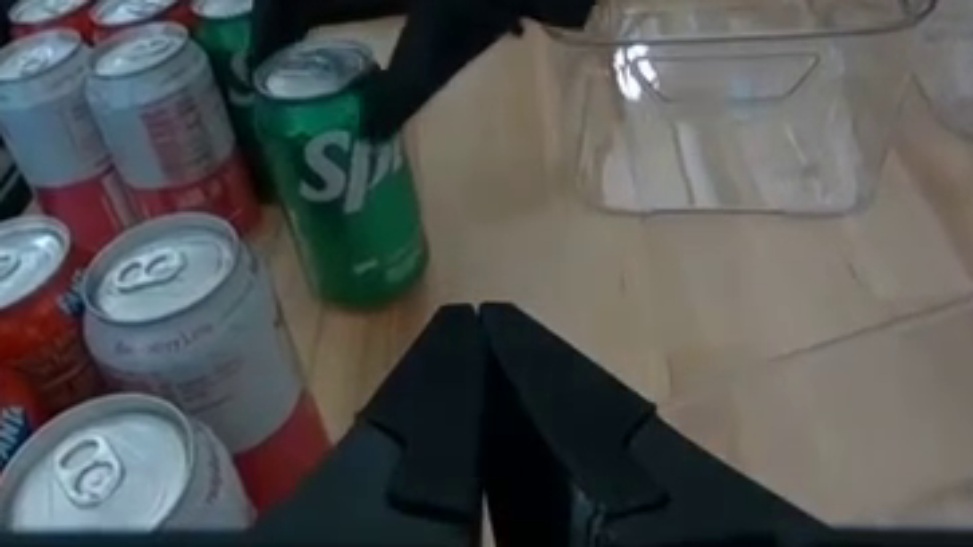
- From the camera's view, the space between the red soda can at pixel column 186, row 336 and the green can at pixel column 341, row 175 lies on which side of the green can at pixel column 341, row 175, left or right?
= left
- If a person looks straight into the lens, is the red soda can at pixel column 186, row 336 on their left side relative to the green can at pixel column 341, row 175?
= no
